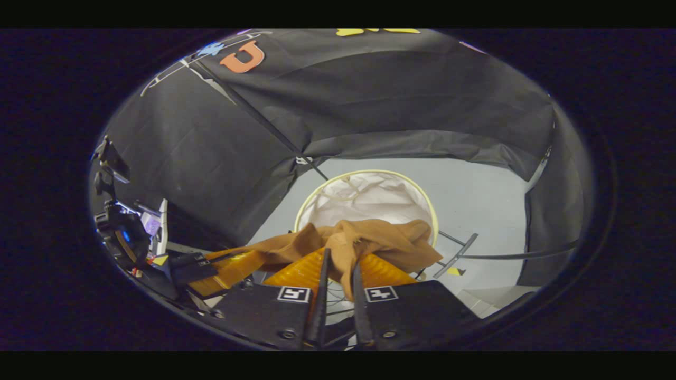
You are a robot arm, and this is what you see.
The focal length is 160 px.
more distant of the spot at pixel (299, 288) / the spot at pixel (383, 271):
the spot at pixel (383, 271)
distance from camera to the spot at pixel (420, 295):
61 mm
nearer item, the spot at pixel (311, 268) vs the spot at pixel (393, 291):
the spot at pixel (393, 291)
